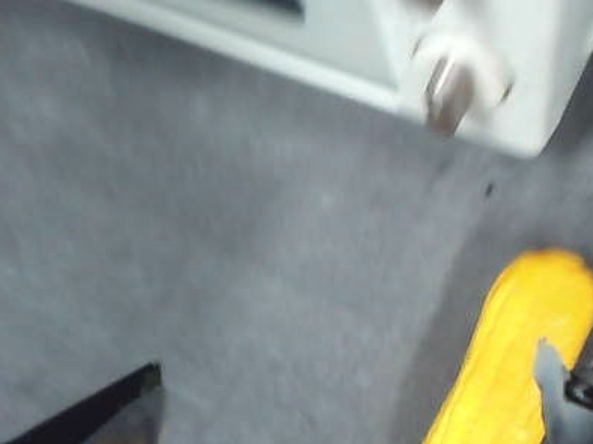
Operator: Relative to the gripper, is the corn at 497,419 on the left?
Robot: No
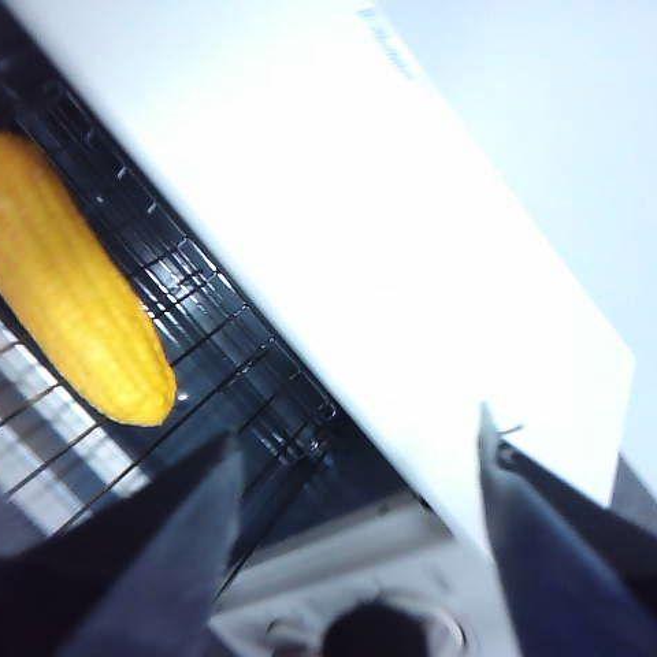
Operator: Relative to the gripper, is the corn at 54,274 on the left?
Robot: Yes
